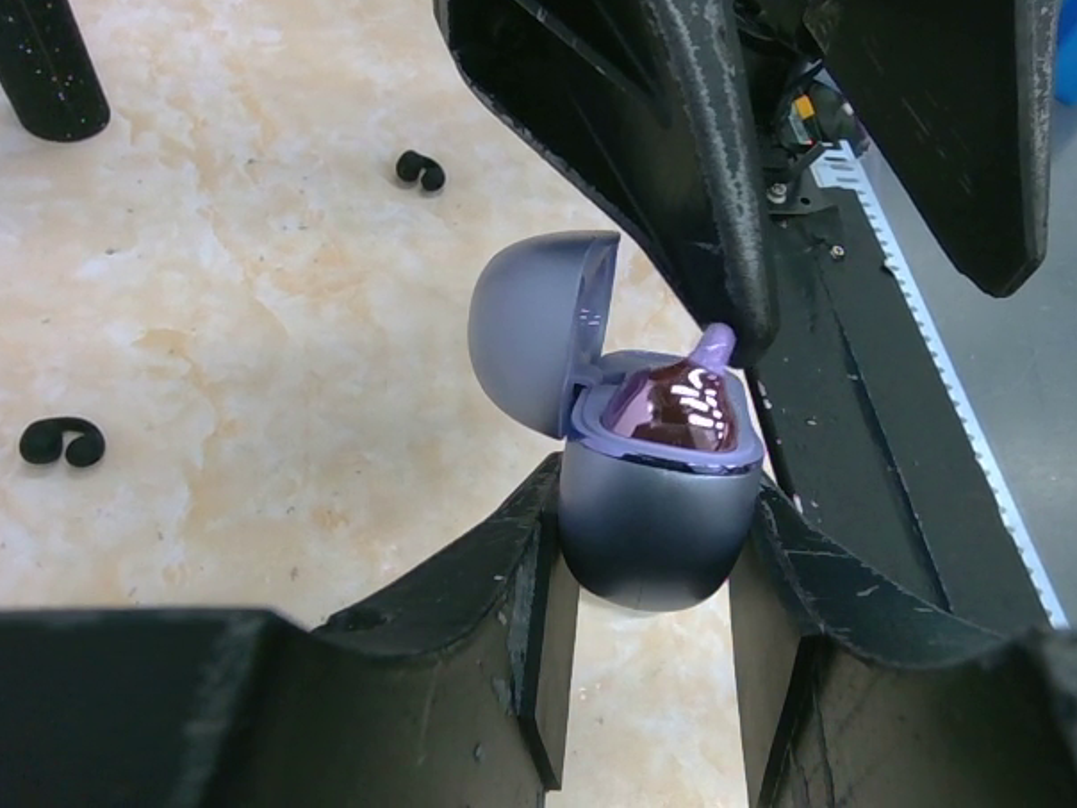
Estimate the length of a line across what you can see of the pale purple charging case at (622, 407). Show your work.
Real size: about 5.4 cm
Opposite edges: (539, 236), (713, 591)
Apparent size = sqrt((713 - 539)^2 + (591 - 236)^2) = 395 px
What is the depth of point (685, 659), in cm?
32.8
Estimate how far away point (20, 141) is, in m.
0.373
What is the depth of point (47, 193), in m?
0.363
